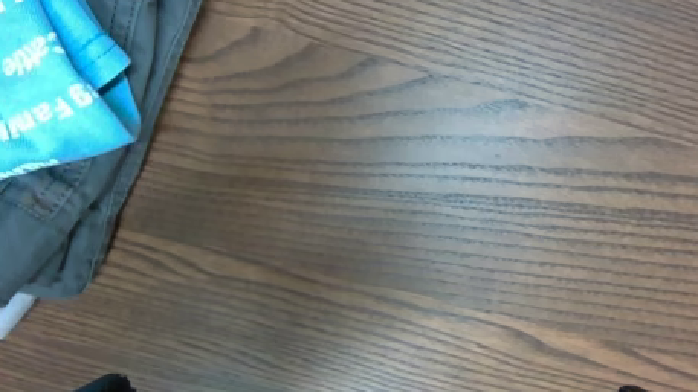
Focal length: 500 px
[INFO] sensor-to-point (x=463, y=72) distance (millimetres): 268
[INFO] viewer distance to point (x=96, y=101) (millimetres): 200
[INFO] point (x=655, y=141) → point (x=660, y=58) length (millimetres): 45
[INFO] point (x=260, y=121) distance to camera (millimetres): 272
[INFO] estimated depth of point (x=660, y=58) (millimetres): 266
